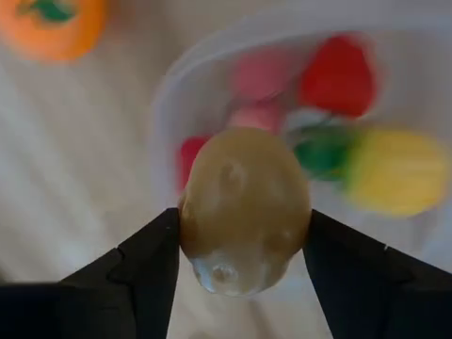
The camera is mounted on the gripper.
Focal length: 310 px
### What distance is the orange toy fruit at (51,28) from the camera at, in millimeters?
around 136 millimeters

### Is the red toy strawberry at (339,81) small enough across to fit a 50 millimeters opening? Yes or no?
yes

